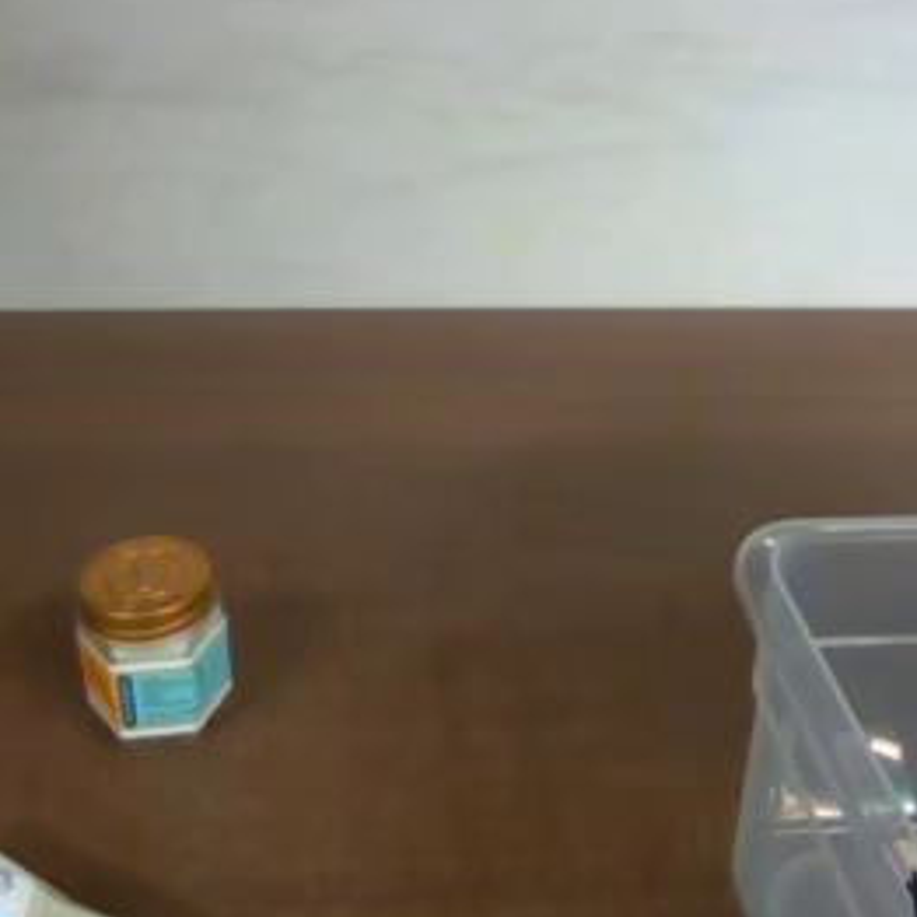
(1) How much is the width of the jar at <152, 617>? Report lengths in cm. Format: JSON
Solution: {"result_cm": 4.2}
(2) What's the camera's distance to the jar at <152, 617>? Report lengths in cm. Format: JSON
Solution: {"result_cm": 32.4}
